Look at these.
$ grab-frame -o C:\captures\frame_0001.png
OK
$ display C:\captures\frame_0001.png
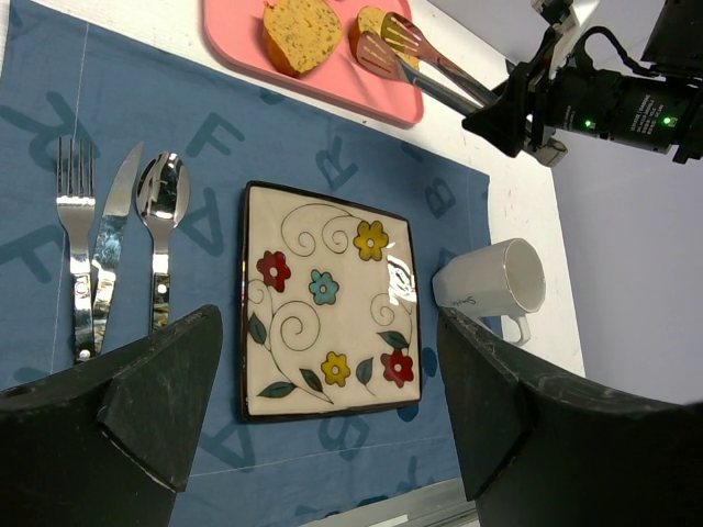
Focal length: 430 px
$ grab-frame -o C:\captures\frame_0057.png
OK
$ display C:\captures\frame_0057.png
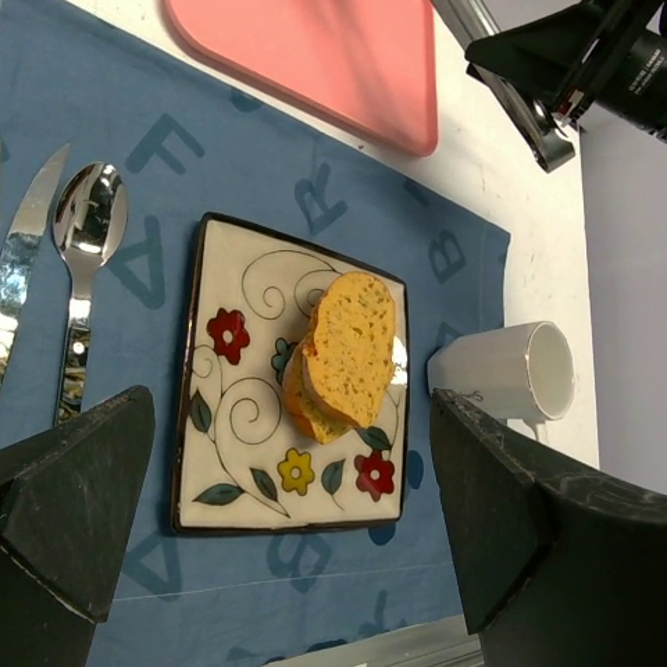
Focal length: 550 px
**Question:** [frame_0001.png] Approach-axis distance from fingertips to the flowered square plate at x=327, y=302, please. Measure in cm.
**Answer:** ~16.3cm

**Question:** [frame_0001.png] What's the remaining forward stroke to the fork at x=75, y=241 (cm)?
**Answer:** ~12.7cm

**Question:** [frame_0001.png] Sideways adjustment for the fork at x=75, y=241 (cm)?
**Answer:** Left: 18.9cm

